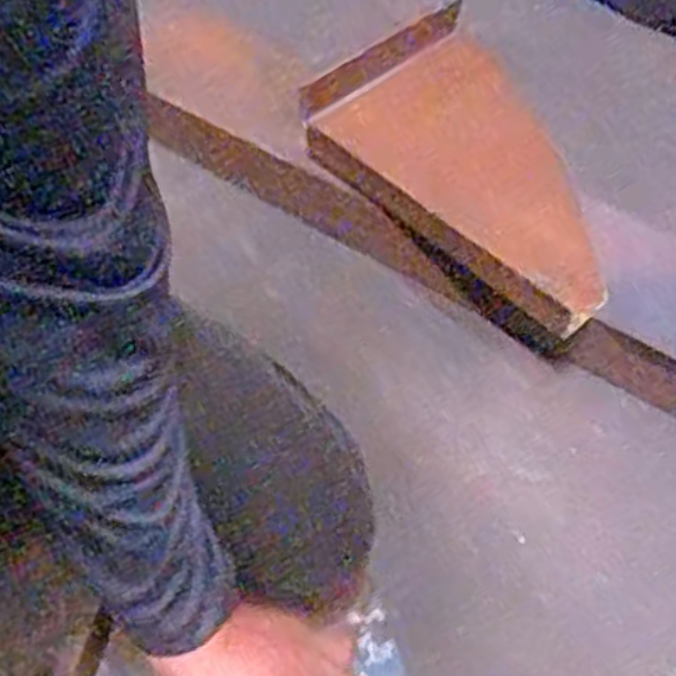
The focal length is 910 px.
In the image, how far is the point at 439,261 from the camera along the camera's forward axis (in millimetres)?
776

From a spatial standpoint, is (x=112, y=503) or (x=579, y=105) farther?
(x=579, y=105)

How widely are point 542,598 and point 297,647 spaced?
0.672 feet

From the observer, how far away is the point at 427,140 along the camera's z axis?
0.82m

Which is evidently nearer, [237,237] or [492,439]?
[492,439]

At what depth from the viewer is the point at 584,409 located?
769 millimetres

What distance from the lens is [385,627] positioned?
24.86 inches

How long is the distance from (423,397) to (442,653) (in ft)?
0.71

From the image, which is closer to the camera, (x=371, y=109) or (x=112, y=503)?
(x=112, y=503)

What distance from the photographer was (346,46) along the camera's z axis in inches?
43.25

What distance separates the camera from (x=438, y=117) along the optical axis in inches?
33.15

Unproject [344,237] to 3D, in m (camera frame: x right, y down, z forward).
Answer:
(0.007, -0.091, 0.846)

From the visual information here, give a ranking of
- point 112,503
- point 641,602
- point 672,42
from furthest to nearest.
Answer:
point 672,42 → point 641,602 → point 112,503

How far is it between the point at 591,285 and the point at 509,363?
98mm

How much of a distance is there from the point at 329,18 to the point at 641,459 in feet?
2.14

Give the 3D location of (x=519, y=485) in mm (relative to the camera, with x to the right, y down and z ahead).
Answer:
(144, 118, 717)

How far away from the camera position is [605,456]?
73.8 centimetres

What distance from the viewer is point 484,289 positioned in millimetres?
748

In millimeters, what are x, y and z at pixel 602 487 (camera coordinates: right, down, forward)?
(212, 119, 719)

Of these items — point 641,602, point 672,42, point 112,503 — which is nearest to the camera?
point 112,503

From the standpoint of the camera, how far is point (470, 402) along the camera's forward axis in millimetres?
761

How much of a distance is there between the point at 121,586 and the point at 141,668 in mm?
151

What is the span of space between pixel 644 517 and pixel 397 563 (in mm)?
201
